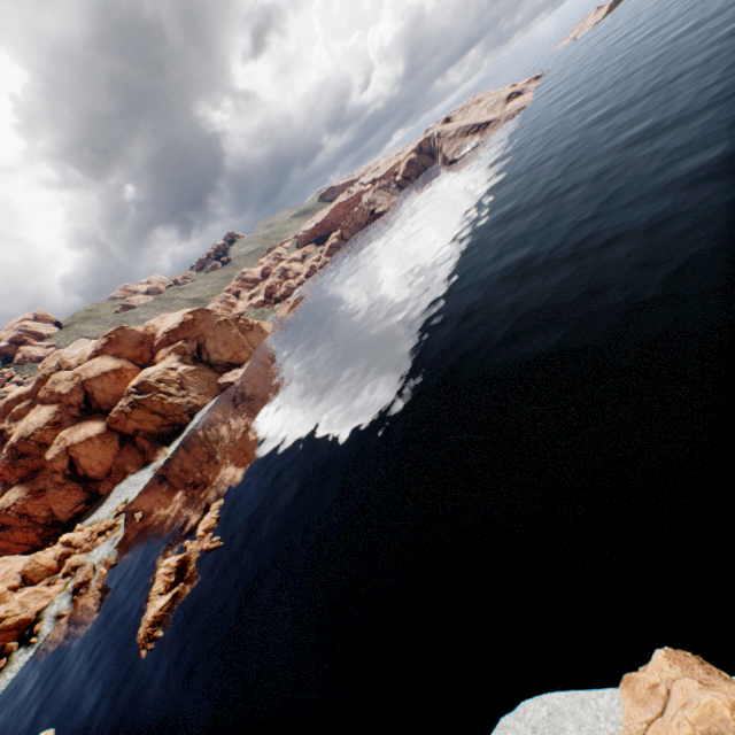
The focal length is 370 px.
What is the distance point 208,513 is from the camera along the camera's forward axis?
163 feet

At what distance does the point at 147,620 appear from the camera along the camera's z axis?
128 feet

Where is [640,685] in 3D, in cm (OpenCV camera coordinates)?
(1098, 1279, 1480)

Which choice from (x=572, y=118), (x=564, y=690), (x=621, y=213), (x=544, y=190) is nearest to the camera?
(x=564, y=690)

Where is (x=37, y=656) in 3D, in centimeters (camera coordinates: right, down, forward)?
(-4720, 4129, 5253)

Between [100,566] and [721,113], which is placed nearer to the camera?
[721,113]

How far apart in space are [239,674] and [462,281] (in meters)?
50.1

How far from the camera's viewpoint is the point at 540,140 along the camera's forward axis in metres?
79.6

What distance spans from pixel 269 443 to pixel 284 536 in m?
19.9

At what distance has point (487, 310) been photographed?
43.7 m

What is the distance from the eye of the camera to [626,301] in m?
31.0

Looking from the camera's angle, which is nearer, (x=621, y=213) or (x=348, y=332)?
(x=621, y=213)

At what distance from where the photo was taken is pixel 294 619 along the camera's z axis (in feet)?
94.6

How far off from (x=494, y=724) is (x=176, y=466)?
7340cm

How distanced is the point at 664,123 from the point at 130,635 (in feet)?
303

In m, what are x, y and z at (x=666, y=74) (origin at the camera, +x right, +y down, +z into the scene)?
(50.29, -49.33, 61.78)

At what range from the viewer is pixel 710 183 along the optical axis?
115ft

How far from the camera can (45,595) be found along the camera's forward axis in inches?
2391

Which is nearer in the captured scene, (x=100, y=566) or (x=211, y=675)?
(x=211, y=675)

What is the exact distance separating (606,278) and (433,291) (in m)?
26.3

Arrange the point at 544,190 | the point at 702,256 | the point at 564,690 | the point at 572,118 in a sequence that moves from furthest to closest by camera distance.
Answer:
the point at 572,118 > the point at 544,190 > the point at 702,256 > the point at 564,690

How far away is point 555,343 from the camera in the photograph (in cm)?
3262

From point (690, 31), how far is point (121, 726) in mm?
131476
